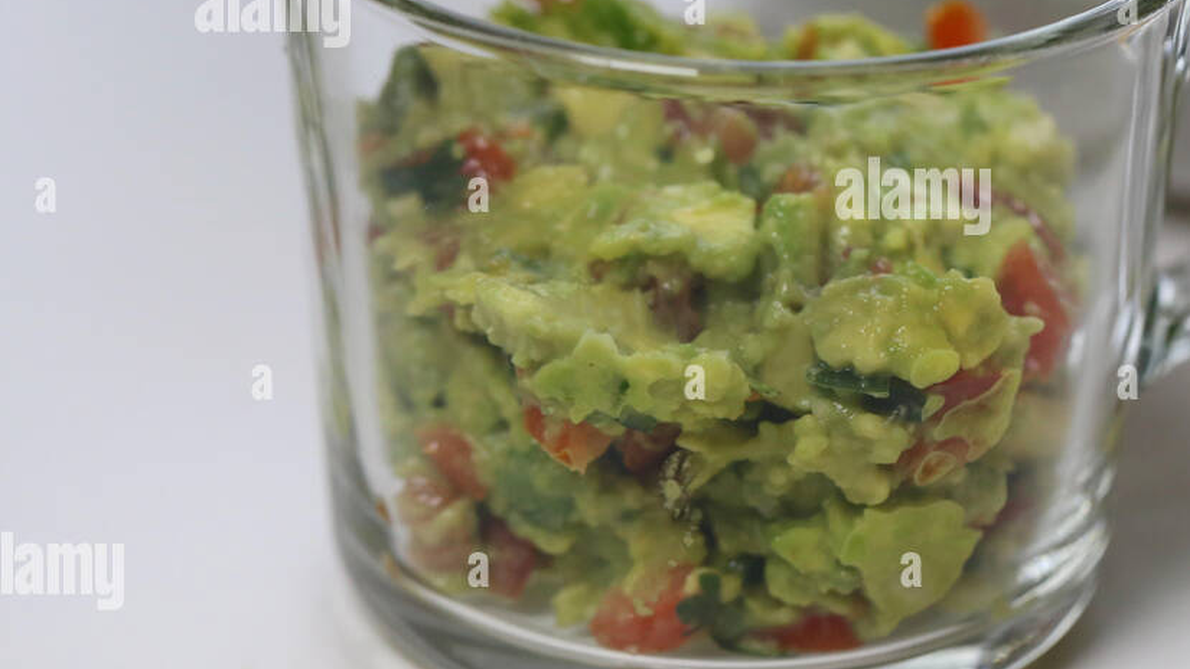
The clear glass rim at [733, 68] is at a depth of 0.315 m.
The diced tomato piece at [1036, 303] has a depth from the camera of 0.345 m.
